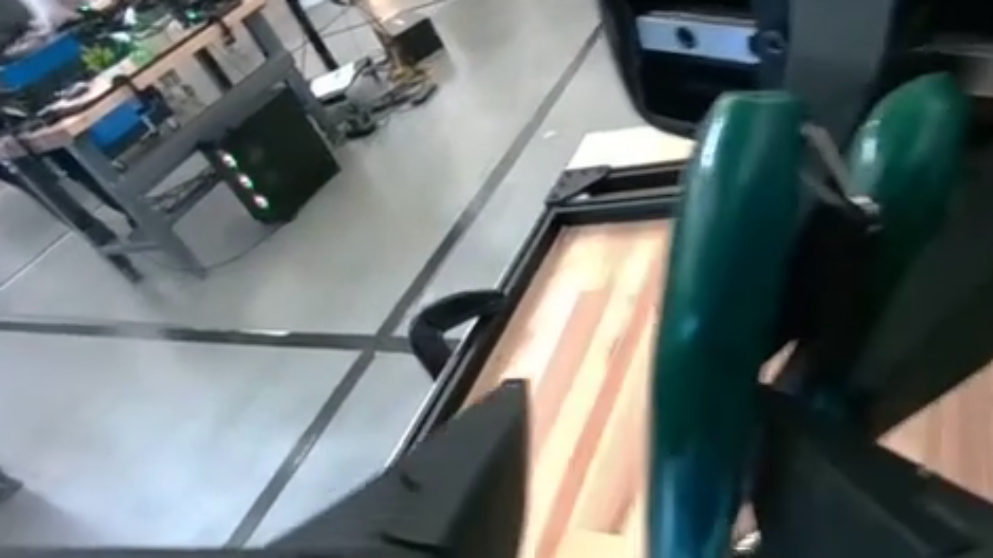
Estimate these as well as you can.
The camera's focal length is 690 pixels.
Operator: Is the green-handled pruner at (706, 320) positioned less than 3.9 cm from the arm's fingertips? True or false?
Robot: True
